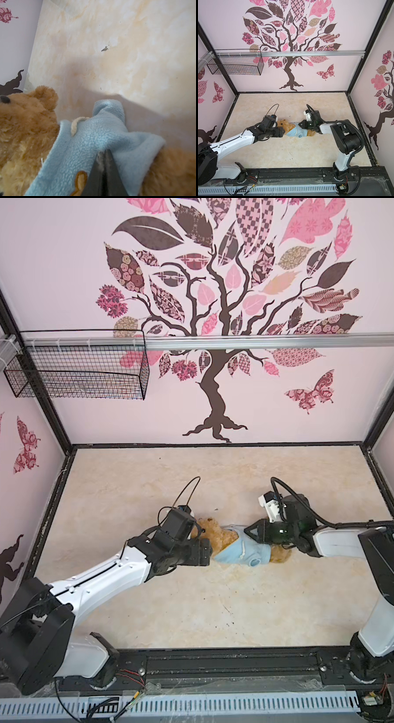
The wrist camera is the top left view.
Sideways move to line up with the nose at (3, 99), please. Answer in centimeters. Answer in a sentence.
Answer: The lateral offset of the nose at (3, 99) from the gripper fingertips is 9.9 centimeters to the left.
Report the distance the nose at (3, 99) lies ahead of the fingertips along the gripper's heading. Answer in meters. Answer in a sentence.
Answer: Along the gripper's pointing direction, the nose at (3, 99) lies ahead of the fingertips by 0.036 meters.
